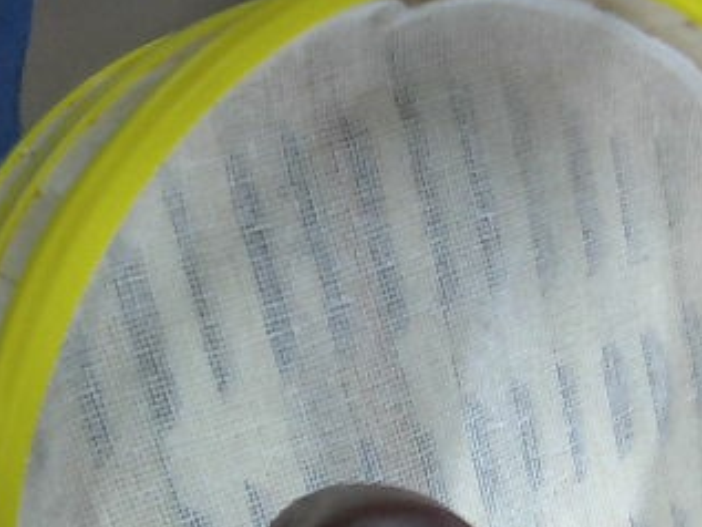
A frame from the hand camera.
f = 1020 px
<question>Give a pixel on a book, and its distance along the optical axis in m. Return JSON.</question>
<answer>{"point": null, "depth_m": null}</answer>
<question>Any white cloth liner in view? Return JSON.</question>
<answer>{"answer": true}</answer>
